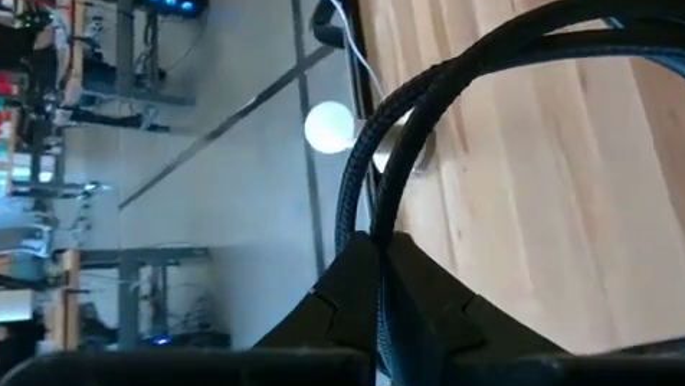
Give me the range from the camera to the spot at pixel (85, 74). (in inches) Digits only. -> 128.0
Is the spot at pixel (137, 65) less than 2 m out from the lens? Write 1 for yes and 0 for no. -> 0
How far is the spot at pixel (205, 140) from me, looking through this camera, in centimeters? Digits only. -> 339.6
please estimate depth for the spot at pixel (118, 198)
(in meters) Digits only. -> 4.713
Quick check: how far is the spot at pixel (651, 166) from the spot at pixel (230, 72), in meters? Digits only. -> 3.042
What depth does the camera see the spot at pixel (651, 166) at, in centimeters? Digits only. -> 38.8
